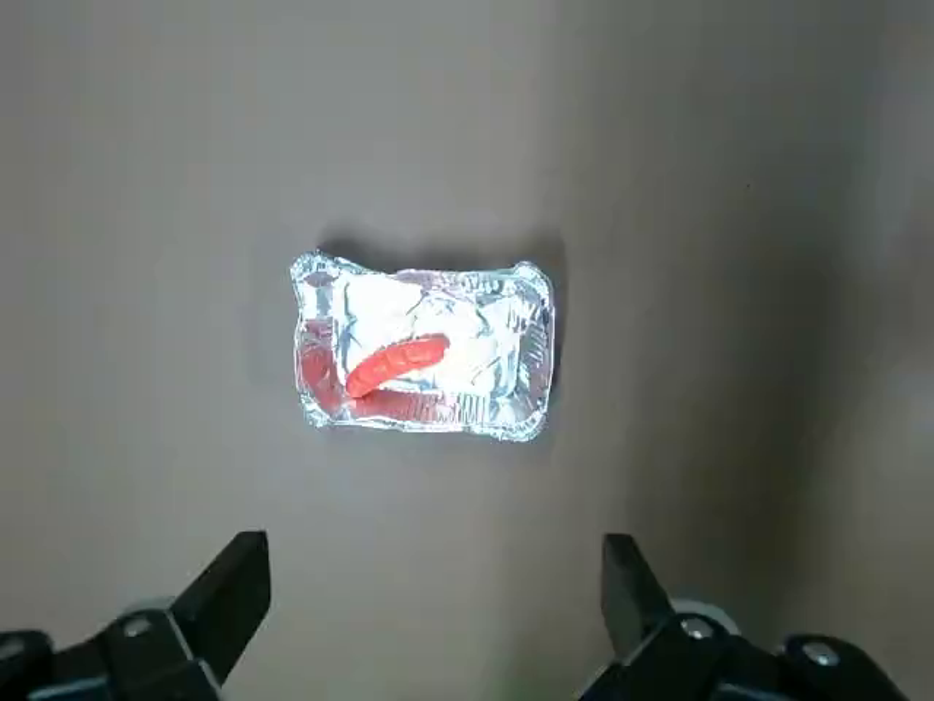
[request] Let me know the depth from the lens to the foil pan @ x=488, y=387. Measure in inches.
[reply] 21
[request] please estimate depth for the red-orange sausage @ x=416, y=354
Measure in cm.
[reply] 52
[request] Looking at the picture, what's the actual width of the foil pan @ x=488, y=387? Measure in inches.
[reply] 6
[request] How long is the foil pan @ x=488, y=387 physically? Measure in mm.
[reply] 231
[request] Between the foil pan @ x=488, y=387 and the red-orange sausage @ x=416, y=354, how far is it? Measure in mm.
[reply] 73
